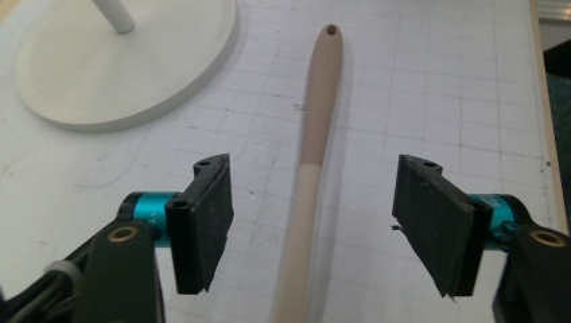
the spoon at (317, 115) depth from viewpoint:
20.4 cm.
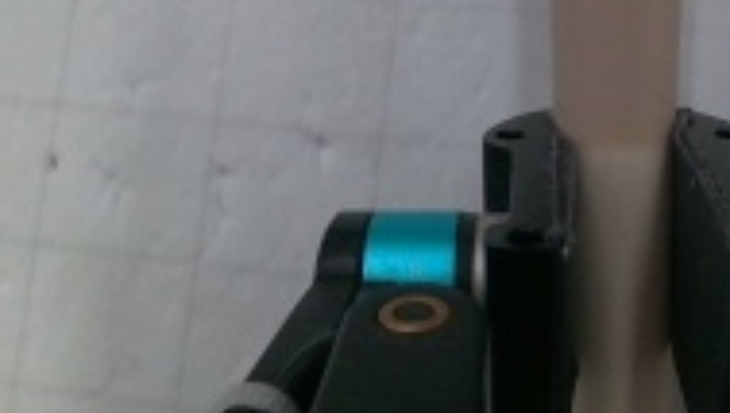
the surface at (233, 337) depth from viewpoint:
12.2 cm.
